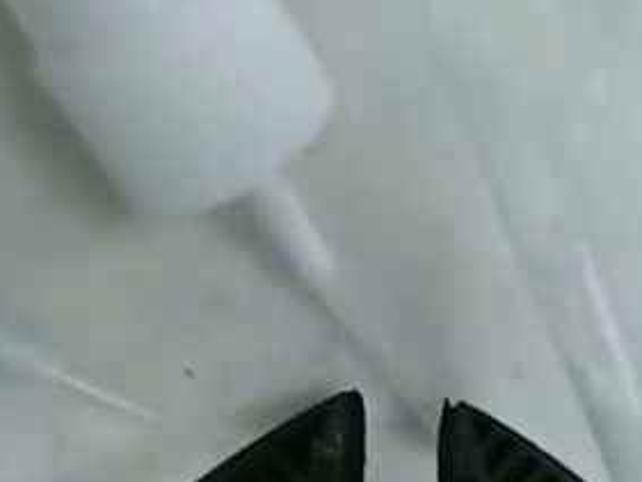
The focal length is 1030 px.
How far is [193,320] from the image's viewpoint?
0.437ft

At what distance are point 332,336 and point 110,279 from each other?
28 mm

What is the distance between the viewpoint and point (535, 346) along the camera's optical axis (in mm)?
134

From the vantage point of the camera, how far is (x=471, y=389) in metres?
0.135

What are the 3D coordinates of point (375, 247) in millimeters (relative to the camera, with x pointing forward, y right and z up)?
(130, 7, -1)

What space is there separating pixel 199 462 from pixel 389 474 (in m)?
0.025

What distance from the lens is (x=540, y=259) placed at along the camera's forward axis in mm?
131

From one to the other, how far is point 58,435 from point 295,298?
0.118 ft

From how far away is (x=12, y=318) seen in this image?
0.134 meters

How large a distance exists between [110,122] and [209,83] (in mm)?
12

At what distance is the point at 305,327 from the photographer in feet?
0.436

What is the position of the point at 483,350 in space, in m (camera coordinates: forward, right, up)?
(0.134, 0.021, -0.014)

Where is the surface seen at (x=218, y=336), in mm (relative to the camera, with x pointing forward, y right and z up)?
(134, -13, -12)

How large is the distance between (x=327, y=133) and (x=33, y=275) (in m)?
0.041

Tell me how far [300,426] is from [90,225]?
0.036 metres

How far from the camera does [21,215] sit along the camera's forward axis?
13.1cm

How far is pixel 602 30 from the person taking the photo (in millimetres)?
122

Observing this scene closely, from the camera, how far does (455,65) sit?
12.4 cm
